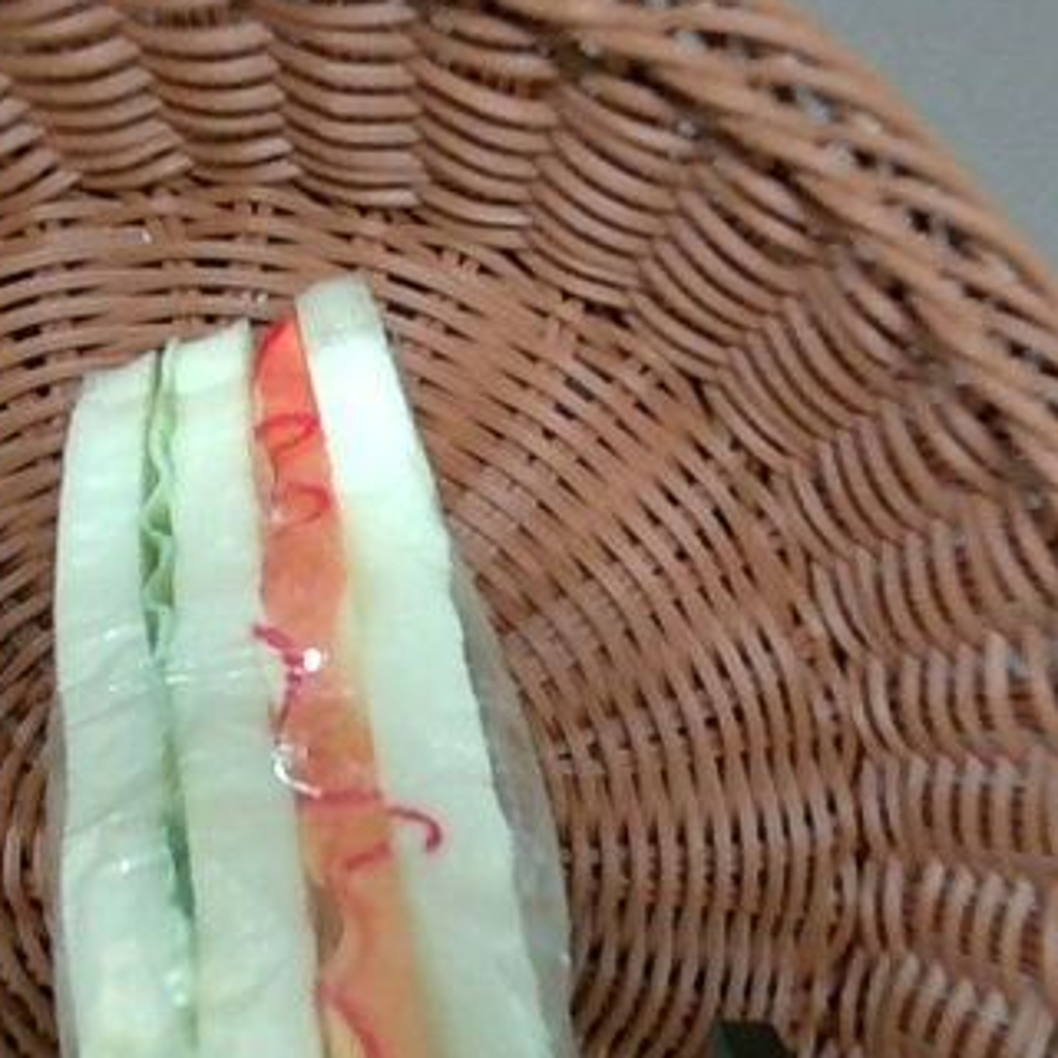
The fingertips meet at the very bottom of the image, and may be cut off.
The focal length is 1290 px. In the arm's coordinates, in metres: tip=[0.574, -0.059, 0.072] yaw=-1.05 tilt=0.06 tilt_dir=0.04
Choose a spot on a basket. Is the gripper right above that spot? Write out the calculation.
Basket: pixel (857, 652)
Where the gripper would land: (340, 1043)
Offset right in the picture ≈ 0.086 m
Offset up in the picture ≈ 0.041 m
Picture right, in the arm's axes = (cos(yaw), sin(yaw)) = (cos(-1.05), sin(-1.05)) = (0.498, -0.867)
Picture up, in the arm's axes = (-sin(yaw), cos(yaw)) = (0.867, 0.498)
Move = offset right * picture right + offset up * picture up = 0.086 * (0.498, -0.867) + 0.041 * (0.867, 0.498) = (0.078, -0.054) m
Goal = tip + move = (0.574, -0.059) + (0.078, -0.054) = (0.652, -0.113) m
Length of the move = sqrt(0.078^2 + (-0.054)^2) = 0.095 m
Lined up (within 0.02 m)? 0.095 >= 0.02, so no
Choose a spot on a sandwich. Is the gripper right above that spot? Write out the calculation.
Sandwich: pixel (312, 914)
Where the gripper would land: (340, 1043)
Offset right in the picture ≈ -0.001 m
Offset up in the picture ≈ 0.027 m
Picture right, in the arm's axes = (cos(yaw), sin(yaw)) = (cos(-1.05), sin(-1.05)) = (0.498, -0.867)
Picture up, in the arm's axes = (-sin(yaw), cos(yaw)) = (0.867, 0.498)
Move = offset right * picture right + offset up * picture up = -0.001 * (0.498, -0.867) + 0.027 * (0.867, 0.498) = (0.023, 0.014) m
Goal = tip + move = (0.574, -0.059) + (0.023, 0.014) = (0.597, -0.045) m
Length of the move = sqrt(0.023^2 + 0.014^2) = 0.027 m
Lined up (within 0.02 m)? 0.027 >= 0.02, so no
